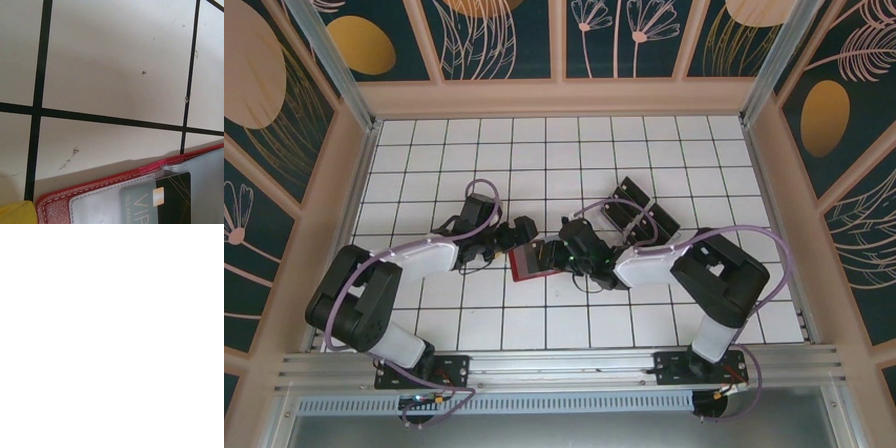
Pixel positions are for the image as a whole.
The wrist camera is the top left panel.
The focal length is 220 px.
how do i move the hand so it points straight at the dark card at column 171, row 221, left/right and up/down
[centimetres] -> About 1.9 cm to the right and 4.4 cm down.
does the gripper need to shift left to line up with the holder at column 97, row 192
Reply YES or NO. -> YES.
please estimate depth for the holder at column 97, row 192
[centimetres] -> The camera is 11.4 cm from the holder at column 97, row 192.
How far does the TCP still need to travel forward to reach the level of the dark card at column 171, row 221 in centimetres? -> 3.4 cm.
